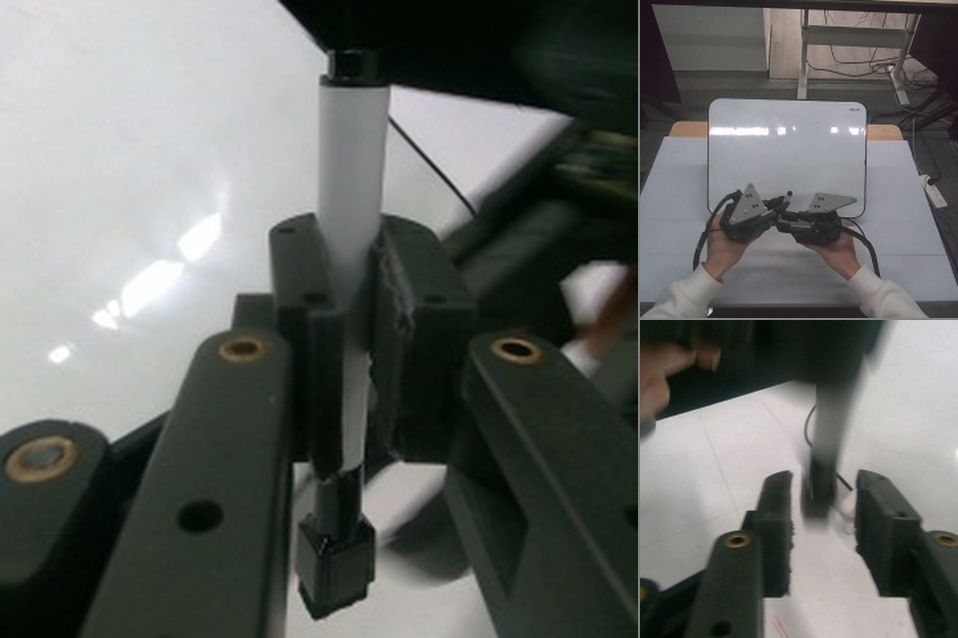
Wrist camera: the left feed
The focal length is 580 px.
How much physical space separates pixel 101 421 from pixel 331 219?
0.480ft

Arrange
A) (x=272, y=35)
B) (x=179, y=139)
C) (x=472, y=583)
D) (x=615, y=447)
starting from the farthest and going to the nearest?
(x=272, y=35)
(x=179, y=139)
(x=472, y=583)
(x=615, y=447)

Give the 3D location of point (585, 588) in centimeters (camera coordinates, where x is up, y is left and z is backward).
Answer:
(-2.4, -2.4, -5.2)

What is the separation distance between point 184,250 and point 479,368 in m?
0.188

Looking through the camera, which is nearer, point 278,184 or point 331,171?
point 331,171

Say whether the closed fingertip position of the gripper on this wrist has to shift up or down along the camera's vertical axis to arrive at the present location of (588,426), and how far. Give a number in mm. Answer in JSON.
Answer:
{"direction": "down", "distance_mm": 17}

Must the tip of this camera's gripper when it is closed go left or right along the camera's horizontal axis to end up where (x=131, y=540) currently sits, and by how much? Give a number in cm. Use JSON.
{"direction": "left", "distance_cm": 2.0}

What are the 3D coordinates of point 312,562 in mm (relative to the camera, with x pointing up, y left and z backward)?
(-46, 1, -109)

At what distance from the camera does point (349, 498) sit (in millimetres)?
109

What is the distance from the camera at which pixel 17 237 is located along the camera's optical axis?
21.6cm

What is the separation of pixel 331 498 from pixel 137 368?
0.440 ft

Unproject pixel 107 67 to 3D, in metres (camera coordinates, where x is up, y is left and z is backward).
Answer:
(0.112, 0.094, -0.254)

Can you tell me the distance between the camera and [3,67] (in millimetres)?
233

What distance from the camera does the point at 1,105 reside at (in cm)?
22.8

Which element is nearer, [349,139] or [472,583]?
[349,139]

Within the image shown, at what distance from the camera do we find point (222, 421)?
0.066 meters

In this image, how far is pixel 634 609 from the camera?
46 mm

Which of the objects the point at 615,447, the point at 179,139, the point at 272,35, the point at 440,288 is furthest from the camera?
the point at 272,35

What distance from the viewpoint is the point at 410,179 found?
0.318 metres

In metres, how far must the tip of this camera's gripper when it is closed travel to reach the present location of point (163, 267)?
0.147

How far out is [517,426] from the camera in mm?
66

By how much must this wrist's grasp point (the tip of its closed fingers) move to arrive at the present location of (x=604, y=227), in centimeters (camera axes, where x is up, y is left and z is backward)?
(2.1, -7.6, -5.3)

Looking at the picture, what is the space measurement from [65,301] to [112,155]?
0.226 feet

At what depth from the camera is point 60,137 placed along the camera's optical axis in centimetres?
23.5

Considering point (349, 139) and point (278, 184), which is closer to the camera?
point (349, 139)

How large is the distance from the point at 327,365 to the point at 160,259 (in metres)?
0.171

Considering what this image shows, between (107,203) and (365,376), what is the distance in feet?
0.556
